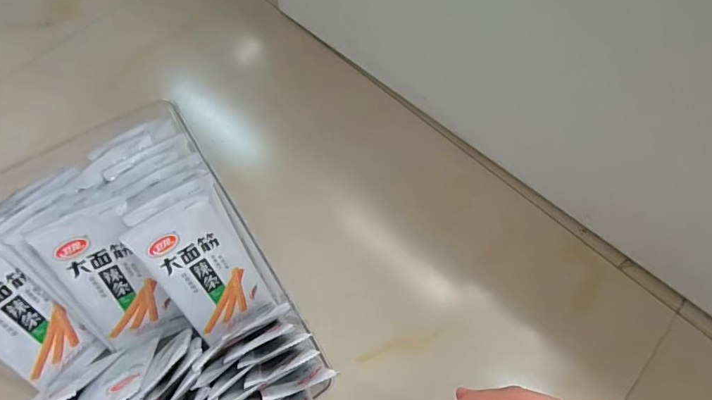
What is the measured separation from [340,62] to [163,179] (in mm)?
294

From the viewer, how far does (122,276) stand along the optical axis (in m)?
0.405

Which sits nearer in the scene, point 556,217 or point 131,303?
point 131,303

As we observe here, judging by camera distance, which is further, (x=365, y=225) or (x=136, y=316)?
(x=365, y=225)

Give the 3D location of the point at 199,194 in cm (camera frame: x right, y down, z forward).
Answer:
(-13.5, -0.5, 38.9)

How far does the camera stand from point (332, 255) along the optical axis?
0.536m

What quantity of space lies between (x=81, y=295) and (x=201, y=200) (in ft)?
0.457

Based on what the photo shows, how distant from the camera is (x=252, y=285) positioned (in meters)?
0.440

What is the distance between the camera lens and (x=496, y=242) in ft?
1.750

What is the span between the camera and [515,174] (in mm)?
557

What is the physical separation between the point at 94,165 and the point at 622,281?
22.01 inches

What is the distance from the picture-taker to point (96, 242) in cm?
38.4

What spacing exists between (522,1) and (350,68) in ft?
0.712

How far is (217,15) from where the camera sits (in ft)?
2.073

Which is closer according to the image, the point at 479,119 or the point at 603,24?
the point at 603,24

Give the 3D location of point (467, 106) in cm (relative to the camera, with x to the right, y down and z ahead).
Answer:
(13.8, -11.5, 56.3)

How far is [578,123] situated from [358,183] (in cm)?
26.0

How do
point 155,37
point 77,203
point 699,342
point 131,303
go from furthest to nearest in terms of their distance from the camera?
point 155,37 > point 699,342 > point 131,303 > point 77,203

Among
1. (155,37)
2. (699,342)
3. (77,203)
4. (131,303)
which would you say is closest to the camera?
(77,203)

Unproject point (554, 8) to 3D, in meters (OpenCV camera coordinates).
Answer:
(0.210, -0.203, 0.482)

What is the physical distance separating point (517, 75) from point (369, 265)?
28.0cm

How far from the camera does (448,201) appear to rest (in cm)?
56.0

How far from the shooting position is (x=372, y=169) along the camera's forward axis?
0.575 metres
